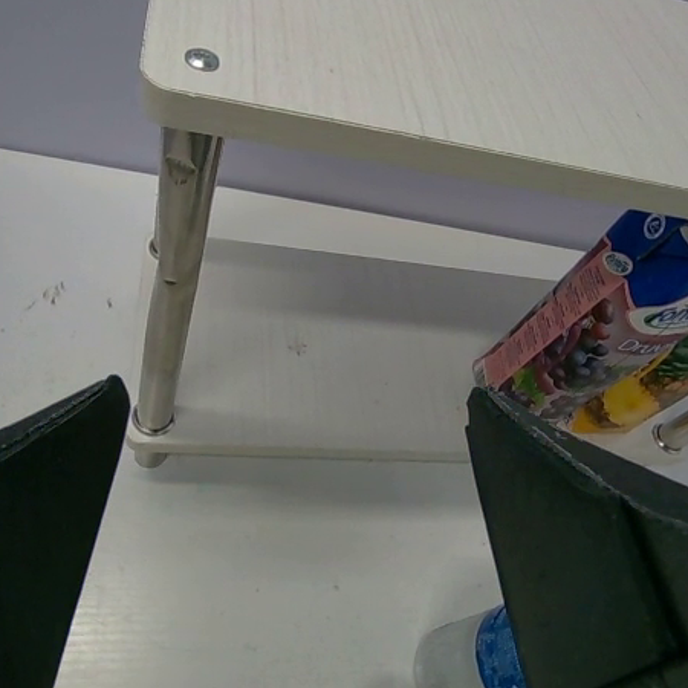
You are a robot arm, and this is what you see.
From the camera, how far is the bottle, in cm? Approximately 37.5 cm.
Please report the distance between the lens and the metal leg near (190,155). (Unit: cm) Maybe 22.9 cm.
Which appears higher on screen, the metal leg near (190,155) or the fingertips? In the picture, the metal leg near (190,155) appears higher than the fingertips.
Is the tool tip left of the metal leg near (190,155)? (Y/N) N
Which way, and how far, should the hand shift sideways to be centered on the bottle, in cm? Probably 10.3 cm to the right.
